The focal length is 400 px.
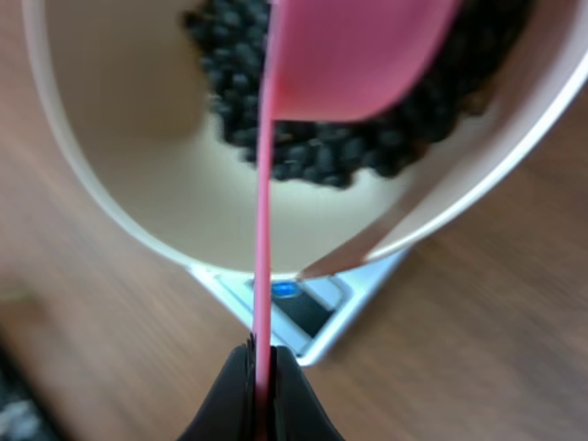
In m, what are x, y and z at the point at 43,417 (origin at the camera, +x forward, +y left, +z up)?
(0.365, 0.243, -0.191)

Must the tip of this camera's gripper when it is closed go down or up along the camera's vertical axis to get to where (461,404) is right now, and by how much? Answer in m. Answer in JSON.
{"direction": "down", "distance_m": 0.053}

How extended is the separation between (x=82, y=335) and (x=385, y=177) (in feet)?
1.000

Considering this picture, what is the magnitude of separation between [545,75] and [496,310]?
0.122m

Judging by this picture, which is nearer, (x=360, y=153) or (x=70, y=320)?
(x=360, y=153)

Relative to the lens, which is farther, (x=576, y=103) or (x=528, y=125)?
(x=576, y=103)

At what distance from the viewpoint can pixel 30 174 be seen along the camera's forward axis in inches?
12.76

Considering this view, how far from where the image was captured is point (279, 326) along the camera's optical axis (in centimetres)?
21.1

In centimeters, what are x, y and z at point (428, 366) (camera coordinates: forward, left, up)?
(19.8, -6.5, -7.1)

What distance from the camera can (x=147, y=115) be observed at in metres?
0.162

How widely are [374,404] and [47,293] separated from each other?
0.976ft

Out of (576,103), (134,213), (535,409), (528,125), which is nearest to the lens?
(528,125)

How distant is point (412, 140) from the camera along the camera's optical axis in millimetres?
138

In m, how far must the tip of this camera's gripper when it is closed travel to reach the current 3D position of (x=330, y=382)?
0.144

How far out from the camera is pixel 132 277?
285mm

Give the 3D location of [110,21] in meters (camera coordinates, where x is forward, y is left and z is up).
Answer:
(0.152, 0.073, 0.080)

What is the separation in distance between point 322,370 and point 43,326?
28.4cm

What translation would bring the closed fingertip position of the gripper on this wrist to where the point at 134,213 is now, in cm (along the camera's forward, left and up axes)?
(3.7, 4.7, 3.7)

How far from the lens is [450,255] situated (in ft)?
0.608

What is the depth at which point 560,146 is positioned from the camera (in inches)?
6.33

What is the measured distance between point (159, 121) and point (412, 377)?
171mm

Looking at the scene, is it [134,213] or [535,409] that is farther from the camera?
[535,409]

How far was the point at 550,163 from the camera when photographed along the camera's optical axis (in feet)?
0.535

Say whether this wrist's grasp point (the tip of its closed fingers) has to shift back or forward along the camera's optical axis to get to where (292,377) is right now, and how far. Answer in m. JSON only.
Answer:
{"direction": "back", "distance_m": 0.019}

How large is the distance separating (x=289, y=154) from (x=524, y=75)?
80 mm

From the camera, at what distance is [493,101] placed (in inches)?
4.73

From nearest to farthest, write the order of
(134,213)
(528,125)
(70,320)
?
(528,125) → (134,213) → (70,320)
